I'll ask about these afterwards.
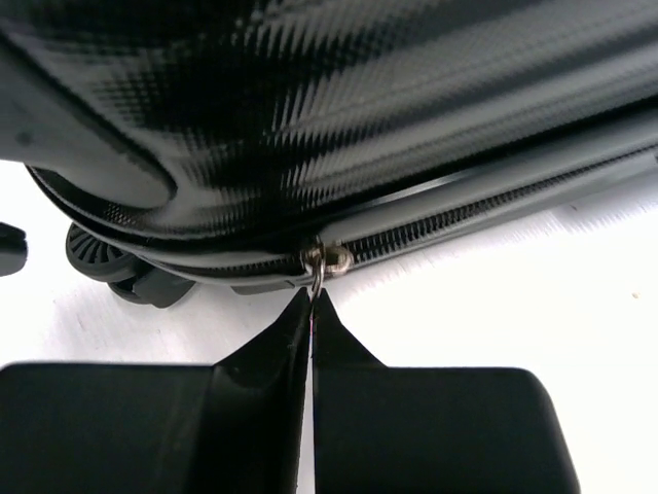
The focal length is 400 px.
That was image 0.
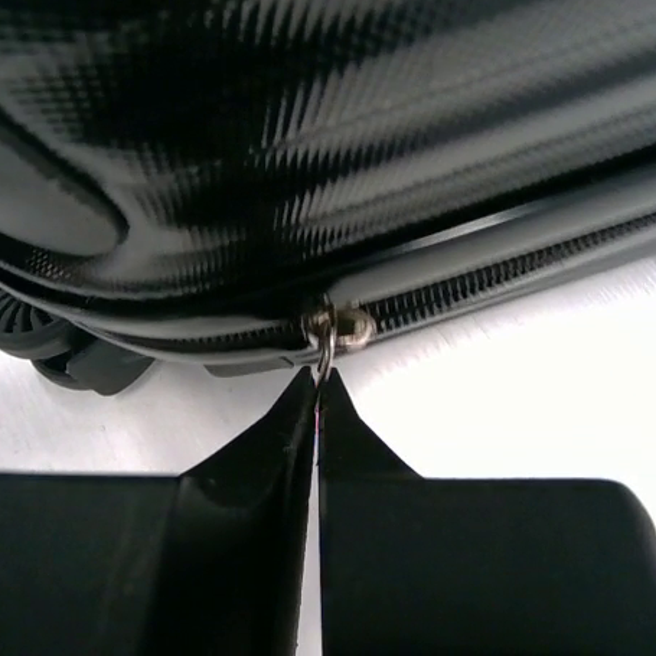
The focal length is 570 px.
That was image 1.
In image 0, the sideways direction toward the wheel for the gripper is left.
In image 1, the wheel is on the left.
